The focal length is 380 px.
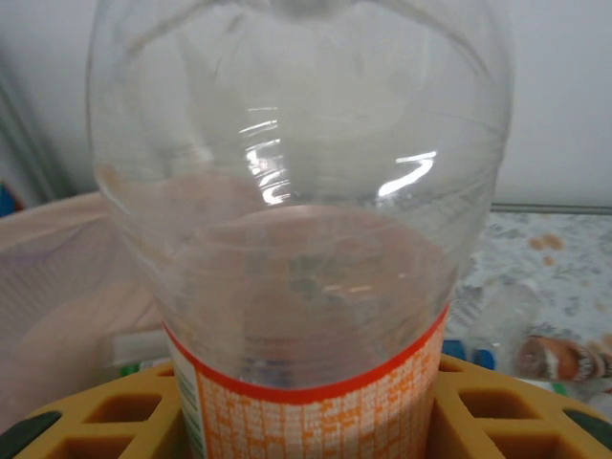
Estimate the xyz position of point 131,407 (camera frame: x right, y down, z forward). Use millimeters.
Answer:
(-33, 35, 72)

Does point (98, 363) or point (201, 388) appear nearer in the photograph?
point (201, 388)

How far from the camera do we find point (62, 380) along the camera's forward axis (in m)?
0.334

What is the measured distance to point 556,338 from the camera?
591 millimetres

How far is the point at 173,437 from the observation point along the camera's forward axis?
6.3 centimetres

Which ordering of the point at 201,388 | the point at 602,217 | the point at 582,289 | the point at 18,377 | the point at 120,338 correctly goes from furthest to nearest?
the point at 602,217 → the point at 582,289 → the point at 120,338 → the point at 18,377 → the point at 201,388

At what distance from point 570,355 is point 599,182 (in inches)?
18.43

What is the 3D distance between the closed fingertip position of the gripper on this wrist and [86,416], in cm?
4.9

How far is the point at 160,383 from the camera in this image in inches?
2.91

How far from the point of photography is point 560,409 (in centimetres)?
6.2

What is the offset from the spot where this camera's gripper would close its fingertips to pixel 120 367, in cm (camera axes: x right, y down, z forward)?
(-18.2, 10.2, 27.7)

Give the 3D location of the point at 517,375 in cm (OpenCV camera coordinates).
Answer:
(30.9, 20.8, 53.3)

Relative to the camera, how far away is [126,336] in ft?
1.193

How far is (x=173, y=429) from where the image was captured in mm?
63

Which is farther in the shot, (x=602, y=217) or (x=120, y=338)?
(x=602, y=217)

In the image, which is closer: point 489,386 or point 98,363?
point 489,386

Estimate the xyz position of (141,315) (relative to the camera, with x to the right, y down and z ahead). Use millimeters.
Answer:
(-153, 81, 355)

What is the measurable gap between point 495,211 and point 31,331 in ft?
2.530

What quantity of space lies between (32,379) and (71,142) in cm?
42.2

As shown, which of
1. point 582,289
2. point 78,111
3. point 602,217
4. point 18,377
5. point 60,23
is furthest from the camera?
point 602,217

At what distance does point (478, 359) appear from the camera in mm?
511

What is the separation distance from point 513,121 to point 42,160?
2.566ft

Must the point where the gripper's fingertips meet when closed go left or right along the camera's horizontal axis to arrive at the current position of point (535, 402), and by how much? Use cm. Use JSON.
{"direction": "right", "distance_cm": 3.8}

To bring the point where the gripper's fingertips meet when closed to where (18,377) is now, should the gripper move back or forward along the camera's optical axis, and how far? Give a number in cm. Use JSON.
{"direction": "forward", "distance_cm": 19.8}

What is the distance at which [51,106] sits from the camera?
54.6 centimetres

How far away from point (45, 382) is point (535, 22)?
0.698 metres

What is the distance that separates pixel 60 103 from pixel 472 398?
0.648 m
